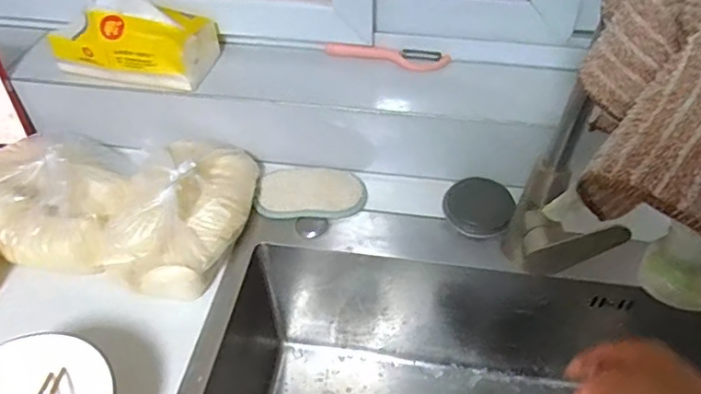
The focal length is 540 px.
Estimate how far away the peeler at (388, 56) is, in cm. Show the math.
Edge pixels: (325, 51), (447, 64)
True span ≈ 15.2 cm
Span in pixels = sqrt((447 - 325)^2 + (64 - 51)^2) = 123 px
Distance from the camera = focal length * true span / span in pixels = 540 * 15.2 / 123 = 66.7 cm
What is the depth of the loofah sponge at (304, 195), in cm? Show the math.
Edge pixels: (256, 195), (368, 195)
True span ≈ 13.5 cm
Span in pixels = 368 - 256 = 112 px
Distance from the camera = focal length * true span / span in pixels = 540 * 13.5 / 112 = 65.1 cm
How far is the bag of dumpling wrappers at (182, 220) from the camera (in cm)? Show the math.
Edge pixels: (219, 143), (139, 293)
True span ≈ 18.8 cm
Span in pixels = sqrt((219 - 139)^2 + (293 - 143)^2) = 170 px
Distance from the camera = focal length * true span / span in pixels = 540 * 18.8 / 170 = 59.7 cm
